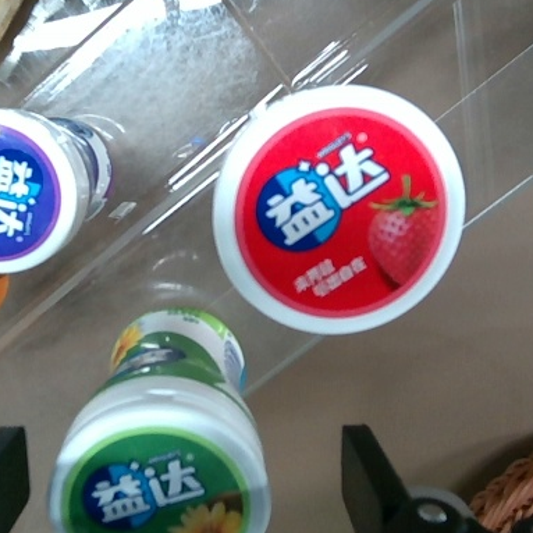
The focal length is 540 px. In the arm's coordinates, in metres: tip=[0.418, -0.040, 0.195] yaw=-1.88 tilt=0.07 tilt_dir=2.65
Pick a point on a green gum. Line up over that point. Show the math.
Green gum: pixel (163, 491)
Going straight down, the gripper lands at: (189, 431)
Error right in the picture ~ -0.004 m
Error up in the picture ~ 0.000 m
Picture right, in the arm's axes = (cos(yaw), sin(yaw)) = (cos(-1.88), sin(-1.88)) = (-0.304, -0.953)
Picture up, in the arm's axes = (-sin(yaw), cos(yaw)) = (0.953, -0.304)
Move = error right * picture right + error up * picture up = -0.004 * (-0.304, -0.953) + 0.000 * (0.953, -0.304) = (0.001, 0.004) m
Target = tip + move = (0.418, -0.040) + (0.001, 0.004) = (0.419, -0.036) m
Distance to move = sqrt(0.001**2 + 0.004**2) = 0.004 m
Lined up before the move (within 0.02 m)? 0.004 < 0.02, so yes
